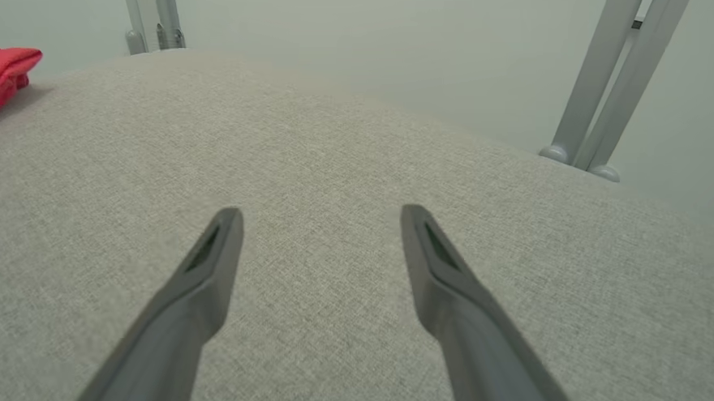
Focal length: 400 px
Operator: Report the depth value at point (306, 275).
Robot: 20.3 cm
Operator: Give me the direct distance from point (306, 275) to point (24, 396).
Robot: 13.0 cm
Operator: I need to know if point (377, 336) is closer than 8 cm to the camera.
Robot: No
Operator: How far back from the lens is point (596, 212)?
Robot: 27.3 cm
Operator: How far does the camera sit from point (517, 10)?
Robot: 56.9 cm
Operator: Between point (573, 228) and point (24, 396), which is nearer the lens?
Robot: Point (24, 396)
Operator: depth of point (177, 59)
Robot: 48.7 cm
